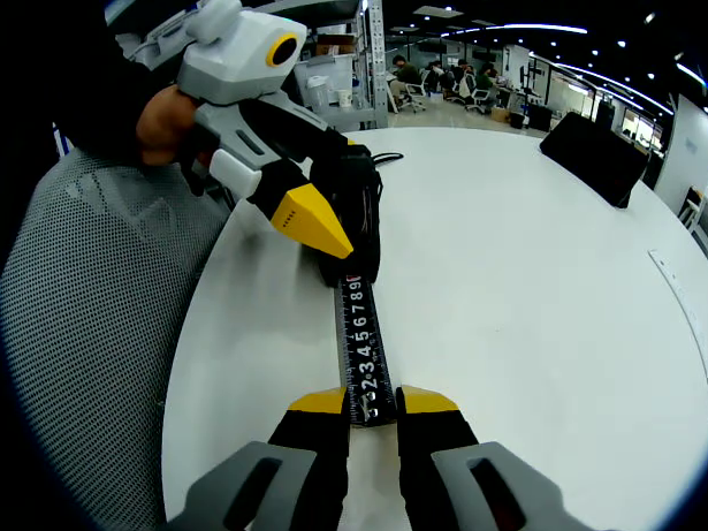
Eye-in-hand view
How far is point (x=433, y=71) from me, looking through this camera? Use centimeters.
337.3 centimeters
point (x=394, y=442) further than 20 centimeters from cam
no
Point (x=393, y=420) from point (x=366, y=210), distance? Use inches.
4.7 inches
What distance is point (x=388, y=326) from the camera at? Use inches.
6.0 inches
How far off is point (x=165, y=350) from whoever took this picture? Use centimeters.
16.3 centimeters
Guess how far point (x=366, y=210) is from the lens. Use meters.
0.146 meters
